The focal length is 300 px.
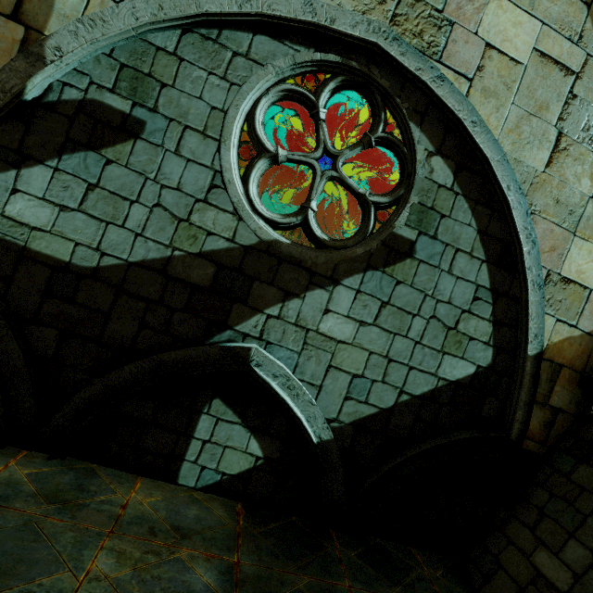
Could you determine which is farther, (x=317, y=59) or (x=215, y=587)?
(x=317, y=59)

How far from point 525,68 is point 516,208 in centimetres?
214

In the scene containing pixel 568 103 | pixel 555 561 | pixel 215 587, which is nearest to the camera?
pixel 215 587

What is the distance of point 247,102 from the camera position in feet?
13.5

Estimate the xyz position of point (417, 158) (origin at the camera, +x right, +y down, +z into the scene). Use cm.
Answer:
(183, -208, 448)

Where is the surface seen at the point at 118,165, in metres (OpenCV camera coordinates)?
(-2.35, -1.72, 3.90)

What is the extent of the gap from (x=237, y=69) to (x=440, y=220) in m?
3.63

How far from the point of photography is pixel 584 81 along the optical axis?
186 inches

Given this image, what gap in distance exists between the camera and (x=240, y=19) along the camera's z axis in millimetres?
3965

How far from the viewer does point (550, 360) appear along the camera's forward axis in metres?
4.93

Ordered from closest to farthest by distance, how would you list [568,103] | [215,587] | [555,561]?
1. [215,587]
2. [555,561]
3. [568,103]

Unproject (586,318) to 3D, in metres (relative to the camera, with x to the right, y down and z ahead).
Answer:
(4.86, 0.37, 4.98)

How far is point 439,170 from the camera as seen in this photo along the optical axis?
454 centimetres

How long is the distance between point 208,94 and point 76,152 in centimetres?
187

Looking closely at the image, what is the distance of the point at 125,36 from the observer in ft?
12.4

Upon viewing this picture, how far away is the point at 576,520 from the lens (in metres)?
4.10

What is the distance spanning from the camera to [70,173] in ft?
12.5

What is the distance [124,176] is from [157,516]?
4.26 meters

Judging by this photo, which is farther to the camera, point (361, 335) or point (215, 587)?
point (361, 335)

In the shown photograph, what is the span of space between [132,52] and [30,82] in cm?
126

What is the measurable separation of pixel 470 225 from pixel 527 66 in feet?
8.47

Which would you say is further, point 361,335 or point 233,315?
point 361,335

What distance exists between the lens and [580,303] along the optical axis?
16.2 feet
